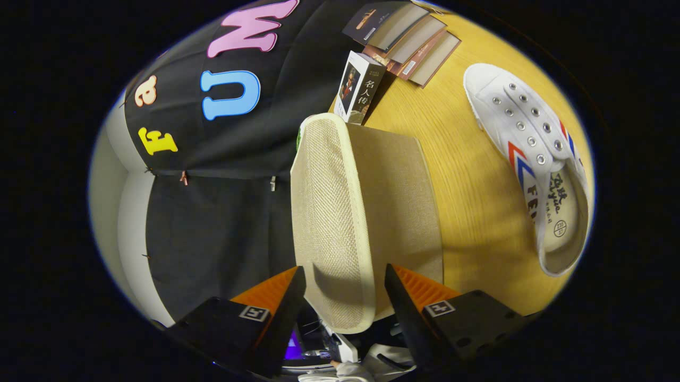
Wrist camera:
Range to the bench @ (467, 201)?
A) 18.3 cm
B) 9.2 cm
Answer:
A
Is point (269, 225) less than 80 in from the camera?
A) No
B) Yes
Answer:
B
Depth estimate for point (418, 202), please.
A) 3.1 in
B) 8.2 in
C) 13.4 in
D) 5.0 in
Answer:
B
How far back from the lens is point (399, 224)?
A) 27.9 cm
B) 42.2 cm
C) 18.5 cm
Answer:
C
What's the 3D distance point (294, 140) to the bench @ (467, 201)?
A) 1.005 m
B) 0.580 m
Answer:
A
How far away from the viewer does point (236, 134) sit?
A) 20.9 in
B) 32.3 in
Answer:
B
